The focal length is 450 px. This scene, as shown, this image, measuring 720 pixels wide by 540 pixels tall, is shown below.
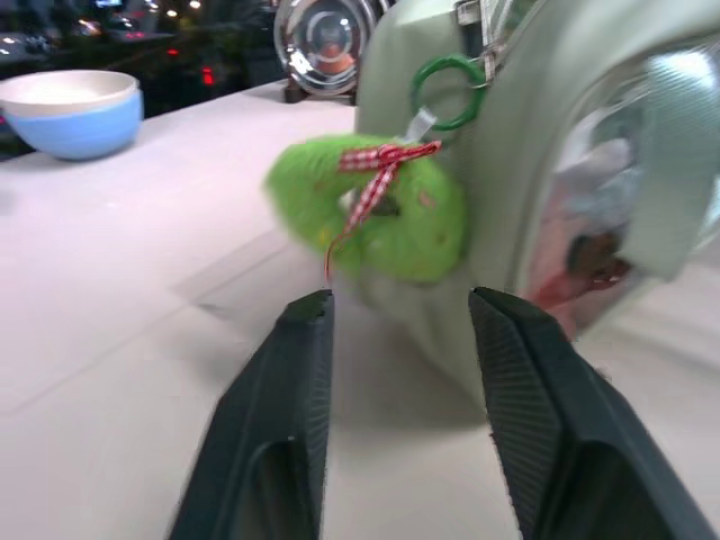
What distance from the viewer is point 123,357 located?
0.240 m

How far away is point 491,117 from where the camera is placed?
132 mm

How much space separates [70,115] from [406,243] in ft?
1.440

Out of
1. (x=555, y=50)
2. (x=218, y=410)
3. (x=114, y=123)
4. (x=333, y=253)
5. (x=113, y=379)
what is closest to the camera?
(x=218, y=410)

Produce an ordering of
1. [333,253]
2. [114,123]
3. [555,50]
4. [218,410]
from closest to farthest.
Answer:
1. [218,410]
2. [555,50]
3. [333,253]
4. [114,123]

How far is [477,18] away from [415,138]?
1.54 inches

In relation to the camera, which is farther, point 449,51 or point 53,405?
point 53,405

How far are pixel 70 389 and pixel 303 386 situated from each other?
0.213m

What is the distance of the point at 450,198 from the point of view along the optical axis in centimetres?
14.2

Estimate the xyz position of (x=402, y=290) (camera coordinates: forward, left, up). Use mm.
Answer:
(181, -17, -8)

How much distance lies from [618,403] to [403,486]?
0.114m

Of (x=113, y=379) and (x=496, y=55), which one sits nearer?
(x=496, y=55)

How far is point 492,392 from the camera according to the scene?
86mm

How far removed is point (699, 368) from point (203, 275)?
0.281 meters

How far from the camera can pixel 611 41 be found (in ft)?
0.345

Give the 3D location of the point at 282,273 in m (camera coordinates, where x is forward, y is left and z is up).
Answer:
(0.292, 0.051, -0.002)

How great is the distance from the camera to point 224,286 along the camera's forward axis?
28.6cm

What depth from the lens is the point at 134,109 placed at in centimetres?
49.1

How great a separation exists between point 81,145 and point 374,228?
44.1cm

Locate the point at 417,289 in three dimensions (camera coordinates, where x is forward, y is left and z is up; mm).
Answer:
(178, -23, -7)

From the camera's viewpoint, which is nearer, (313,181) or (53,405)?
(313,181)

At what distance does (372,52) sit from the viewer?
17.1 centimetres

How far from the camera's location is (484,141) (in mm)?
136
